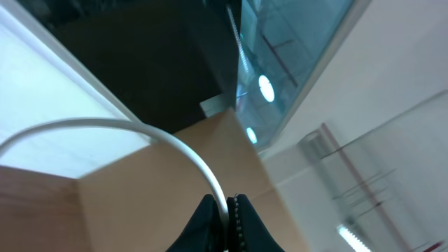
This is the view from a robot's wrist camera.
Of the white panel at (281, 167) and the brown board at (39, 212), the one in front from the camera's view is the brown board.
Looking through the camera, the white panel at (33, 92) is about 0.490 meters away.
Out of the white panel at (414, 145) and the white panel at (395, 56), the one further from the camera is the white panel at (414, 145).
